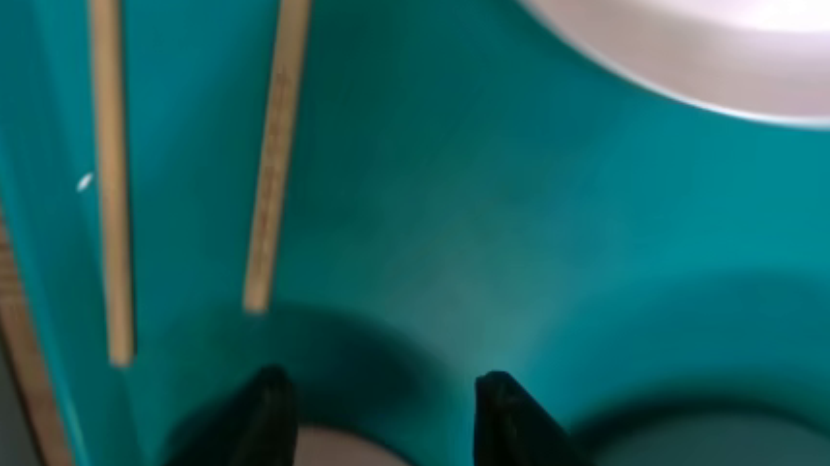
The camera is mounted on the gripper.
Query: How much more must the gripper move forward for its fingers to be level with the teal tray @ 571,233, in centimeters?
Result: 7.9cm
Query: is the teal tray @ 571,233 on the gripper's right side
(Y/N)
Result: Y
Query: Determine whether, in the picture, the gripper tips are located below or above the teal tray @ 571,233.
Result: below
